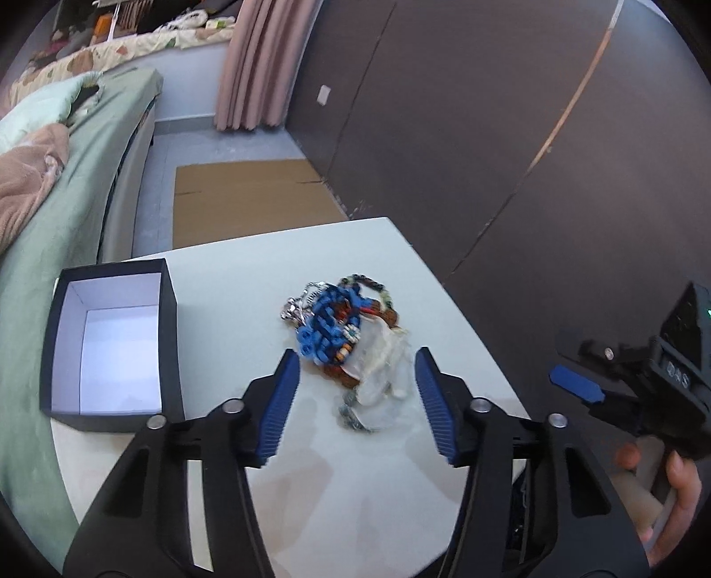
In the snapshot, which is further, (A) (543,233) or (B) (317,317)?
(A) (543,233)

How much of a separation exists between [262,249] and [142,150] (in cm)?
101.9

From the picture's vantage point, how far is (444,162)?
679mm

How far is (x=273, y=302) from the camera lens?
24.8 cm

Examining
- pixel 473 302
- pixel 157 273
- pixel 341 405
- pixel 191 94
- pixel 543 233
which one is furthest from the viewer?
pixel 191 94

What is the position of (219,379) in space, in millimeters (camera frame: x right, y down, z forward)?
(-108, 74, 187)

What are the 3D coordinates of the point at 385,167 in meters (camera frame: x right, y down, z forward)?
(0.103, -0.405, 0.878)

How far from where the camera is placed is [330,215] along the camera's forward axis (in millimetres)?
1101

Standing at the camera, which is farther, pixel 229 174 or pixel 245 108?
pixel 245 108

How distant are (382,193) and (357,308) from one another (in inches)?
30.32

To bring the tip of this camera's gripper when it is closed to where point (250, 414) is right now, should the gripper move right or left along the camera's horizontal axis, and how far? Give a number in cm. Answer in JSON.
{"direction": "left", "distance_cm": 3.2}

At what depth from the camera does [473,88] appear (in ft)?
1.738

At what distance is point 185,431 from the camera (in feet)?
0.214

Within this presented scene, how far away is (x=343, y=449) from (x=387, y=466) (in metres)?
0.040

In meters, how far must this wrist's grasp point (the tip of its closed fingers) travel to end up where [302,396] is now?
0.100

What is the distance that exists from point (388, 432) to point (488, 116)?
0.701 m

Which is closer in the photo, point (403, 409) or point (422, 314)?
point (403, 409)

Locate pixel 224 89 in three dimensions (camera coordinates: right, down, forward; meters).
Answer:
(-0.690, -1.027, 1.035)

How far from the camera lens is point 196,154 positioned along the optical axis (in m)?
1.103

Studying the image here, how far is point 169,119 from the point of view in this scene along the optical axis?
1.096 metres

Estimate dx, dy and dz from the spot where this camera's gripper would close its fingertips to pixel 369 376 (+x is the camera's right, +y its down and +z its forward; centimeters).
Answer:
(1.1, 3.4, 6.7)

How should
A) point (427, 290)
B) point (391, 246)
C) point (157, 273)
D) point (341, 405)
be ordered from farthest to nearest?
point (391, 246) > point (427, 290) > point (341, 405) > point (157, 273)

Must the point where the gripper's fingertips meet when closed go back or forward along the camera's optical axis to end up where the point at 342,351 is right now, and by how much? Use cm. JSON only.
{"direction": "forward", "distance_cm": 7.2}

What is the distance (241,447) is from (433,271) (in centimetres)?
78.7

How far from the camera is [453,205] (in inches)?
27.19

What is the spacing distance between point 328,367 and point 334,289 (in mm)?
67

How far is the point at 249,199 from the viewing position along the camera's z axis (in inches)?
39.70
